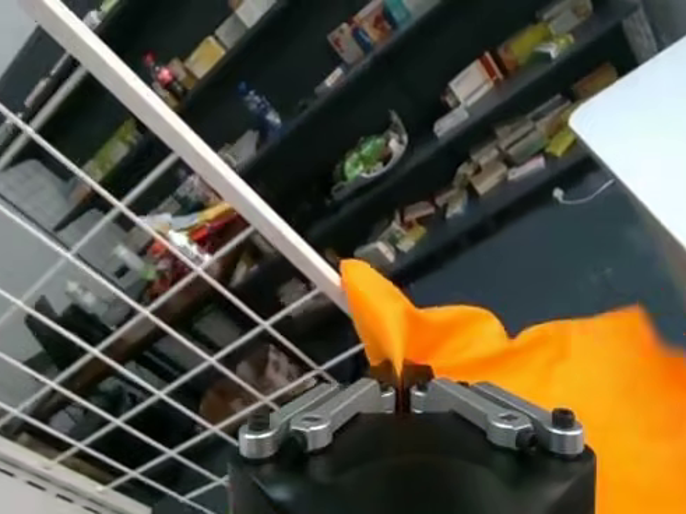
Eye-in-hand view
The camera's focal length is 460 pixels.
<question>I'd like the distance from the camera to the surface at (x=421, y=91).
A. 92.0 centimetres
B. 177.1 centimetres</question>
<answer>B</answer>
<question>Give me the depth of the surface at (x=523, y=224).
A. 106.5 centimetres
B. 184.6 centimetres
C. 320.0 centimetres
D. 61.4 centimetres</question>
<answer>B</answer>
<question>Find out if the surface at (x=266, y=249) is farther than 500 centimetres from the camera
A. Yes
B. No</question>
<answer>B</answer>
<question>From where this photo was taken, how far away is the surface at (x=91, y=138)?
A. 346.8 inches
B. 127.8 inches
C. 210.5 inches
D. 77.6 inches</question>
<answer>D</answer>
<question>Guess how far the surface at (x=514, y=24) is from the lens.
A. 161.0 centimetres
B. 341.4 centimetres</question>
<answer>A</answer>
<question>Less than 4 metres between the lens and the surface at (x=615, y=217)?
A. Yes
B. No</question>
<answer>A</answer>
